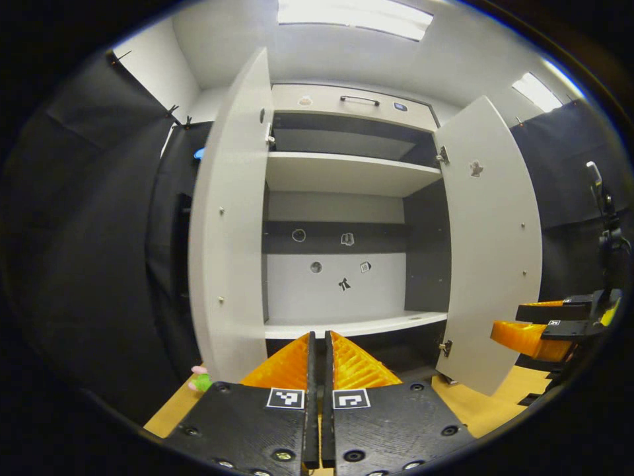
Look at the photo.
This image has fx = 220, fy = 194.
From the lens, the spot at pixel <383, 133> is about 19.7 inches away.
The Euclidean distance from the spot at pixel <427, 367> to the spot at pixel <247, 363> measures 20.7 inches.
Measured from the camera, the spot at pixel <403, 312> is 25.4 inches away.
